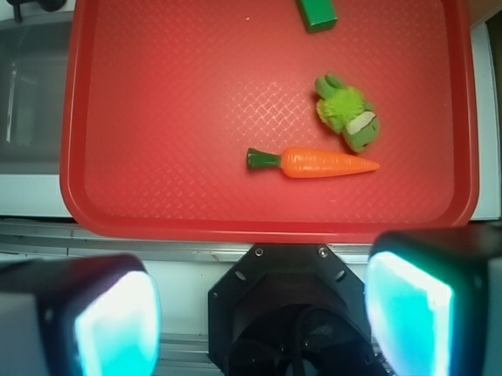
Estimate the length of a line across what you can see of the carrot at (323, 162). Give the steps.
True size ~ 12.3 cm
Opposite edges: (247, 162), (375, 162)
Size in pixels = 375 - 247 = 128 px
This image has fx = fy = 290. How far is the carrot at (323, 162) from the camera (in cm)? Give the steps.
Depth = focal length * true size / size in pixels = 290 * 12.3 / 128 = 27.9 cm
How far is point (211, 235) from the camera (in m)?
0.266
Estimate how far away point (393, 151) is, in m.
0.286
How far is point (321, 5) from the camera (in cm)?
28.2
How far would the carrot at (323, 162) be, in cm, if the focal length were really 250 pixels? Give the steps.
Depth = focal length * true size / size in pixels = 250 * 12.3 / 128 = 24.0 cm
